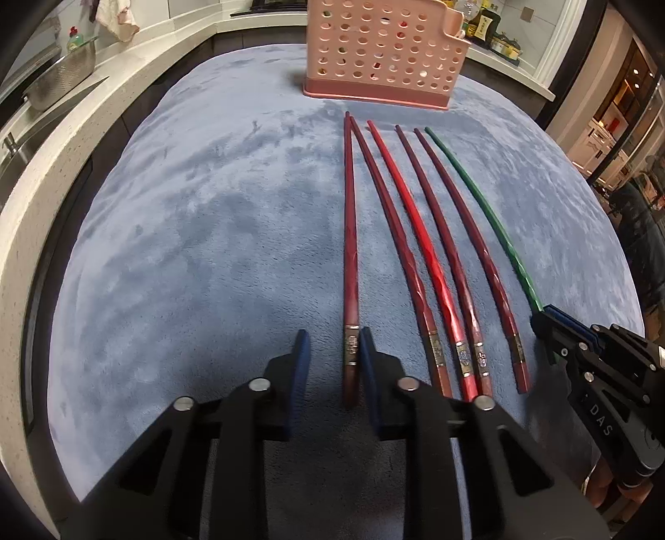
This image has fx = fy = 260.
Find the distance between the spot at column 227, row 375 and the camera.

10.8 cm

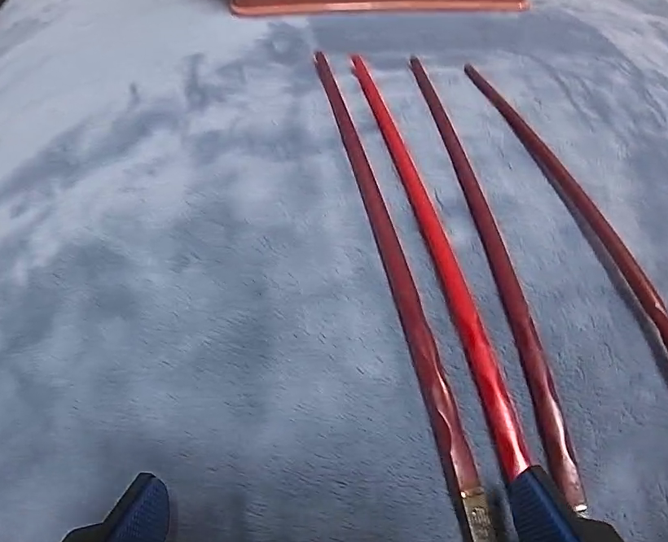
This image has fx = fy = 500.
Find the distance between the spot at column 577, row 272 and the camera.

16.2 cm

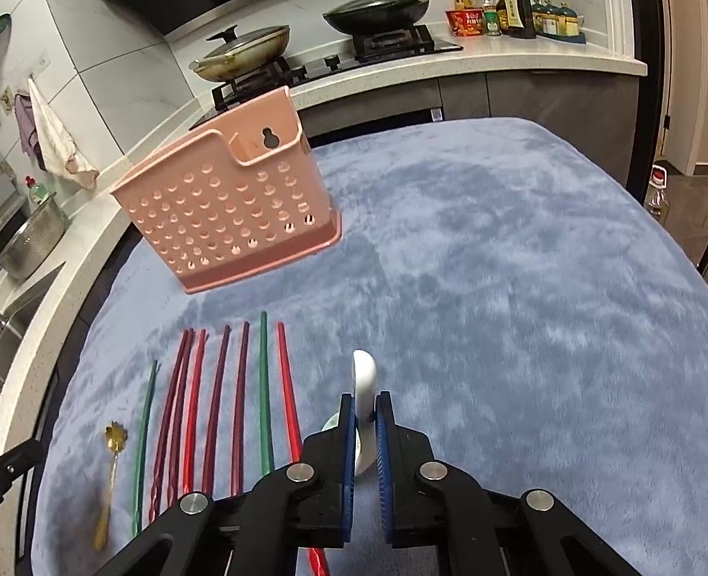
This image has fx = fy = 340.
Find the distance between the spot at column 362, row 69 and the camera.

70.9 cm

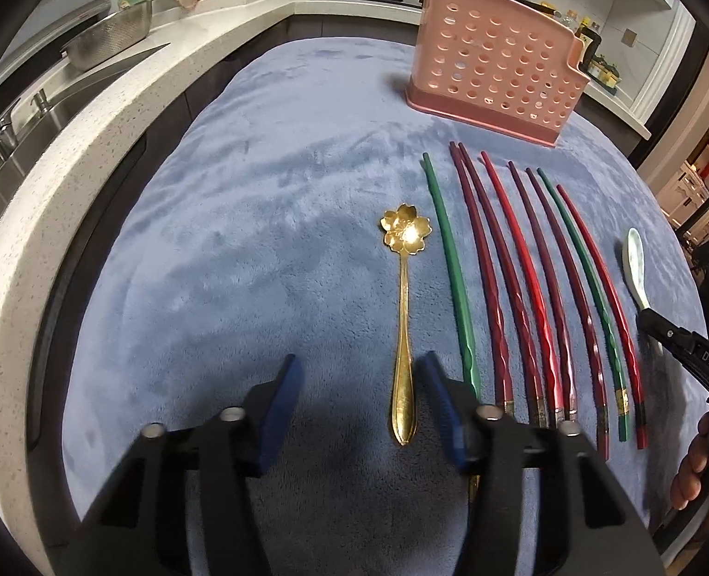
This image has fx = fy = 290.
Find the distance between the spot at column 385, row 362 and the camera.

12.4 cm

